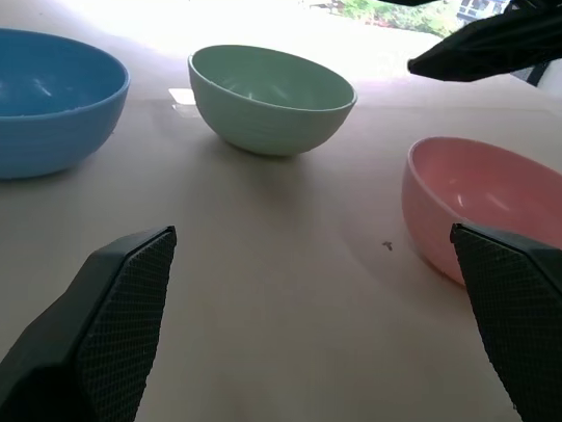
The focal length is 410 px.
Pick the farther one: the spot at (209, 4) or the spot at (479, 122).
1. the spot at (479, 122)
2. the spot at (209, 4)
2
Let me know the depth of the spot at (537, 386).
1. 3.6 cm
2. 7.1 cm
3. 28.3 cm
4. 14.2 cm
2
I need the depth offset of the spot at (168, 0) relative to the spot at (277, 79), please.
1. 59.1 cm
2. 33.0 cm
2
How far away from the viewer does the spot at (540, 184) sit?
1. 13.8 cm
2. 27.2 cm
2
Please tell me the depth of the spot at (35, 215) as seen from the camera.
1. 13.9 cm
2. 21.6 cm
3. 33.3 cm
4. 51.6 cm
2
